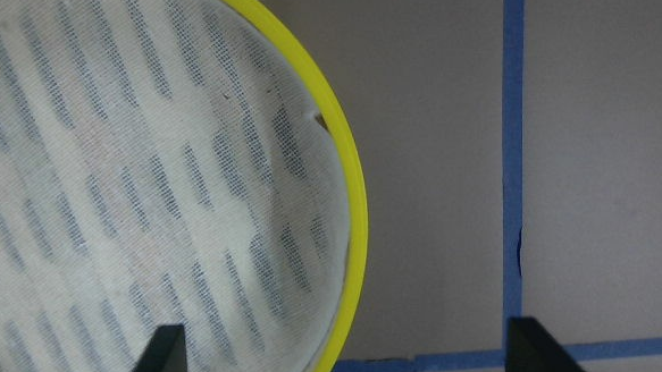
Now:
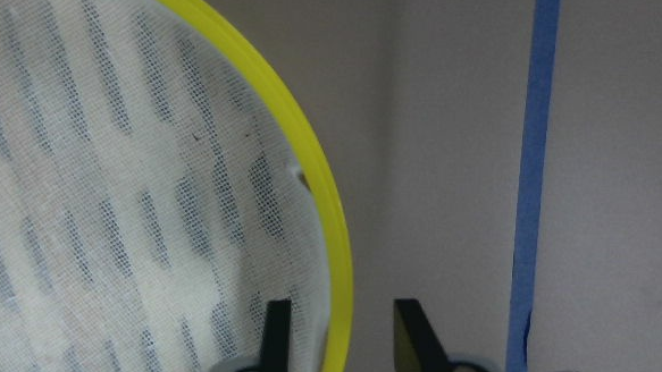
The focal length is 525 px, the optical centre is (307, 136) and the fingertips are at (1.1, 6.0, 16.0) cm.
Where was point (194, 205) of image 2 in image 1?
[229, 154]
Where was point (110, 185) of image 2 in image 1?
[158, 142]
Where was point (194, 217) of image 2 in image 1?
[230, 163]
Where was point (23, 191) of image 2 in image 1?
[86, 153]
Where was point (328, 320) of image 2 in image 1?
[348, 237]
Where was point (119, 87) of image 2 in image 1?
[159, 60]
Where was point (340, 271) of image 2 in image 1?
[356, 195]
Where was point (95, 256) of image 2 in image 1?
[150, 203]
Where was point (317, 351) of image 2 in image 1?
[341, 265]
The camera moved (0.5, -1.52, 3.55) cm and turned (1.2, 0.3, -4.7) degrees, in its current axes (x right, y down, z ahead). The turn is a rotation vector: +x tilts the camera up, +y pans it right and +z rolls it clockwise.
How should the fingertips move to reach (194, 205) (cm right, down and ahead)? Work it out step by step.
Match in image 1: (229, 154)
Lens distortion: small
Without the rotation = (229, 154) rotated by (-1.2, -0.3, 4.7) degrees = (224, 158)
Parallax in y = 158 − 205 = -47 px
Pixels from centre = 158 − 136 = 22 px
Depth = (focal length × move down − pixels from centre × move ahead) / parallax = (525 × (-1.52) − 22 × 3.55) / (-47) = (-798 − 78.1) / (-47) = -876.1 / (-47) = 18.6 cm
Right of the camera = (x − centre x) × depth / focal length = (194 − 307) × 18.6 / 525 = -4.0 cm
Down from the camera = (y − centre y) × depth / focal length = (205 − 136) × 18.6 / 525 = 2.4 cm
Offset = (right, down, depth) − fingertips = (-4.0, 2.4, 18.6) − (1.1, 6.0, 16.0) = (-5.1, -3.6, 2.6) cm
Between the fingers? no
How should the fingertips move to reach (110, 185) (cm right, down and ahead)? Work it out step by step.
Match in image 1: (158, 142)
Lens distortion: small
Without the rotation = (158, 142) rotated by (-1.2, -0.3, 4.7) degrees = (155, 141)
Parallax in x = 155 − 110 = 45 px
Pixels from centre = 155 − 307 = -152 px
Depth = (focal length × move right − pixels from centre × move ahead) / parallax = (525 × 0.5 − (-152) × 3.55) / 45 = (262.5 − (-539.6)) / 45 = 802.1 / 45 = 17.8 cm
Right of the camera = (x − centre x) × depth / focal length = (110 − 307) × 17.8 / 525 = -6.7 cm
Down from the camera = (y − centre y) × depth / focal length = (185 − 136) × 17.8 / 525 = 1.7 cm
Offset = (right, down, depth) − fingertips = (-6.7, 1.7, 17.8) − (1.1, 6.0, 16.0) = (-7.8, -4.3, 1.8) cm
Between the fingers? no
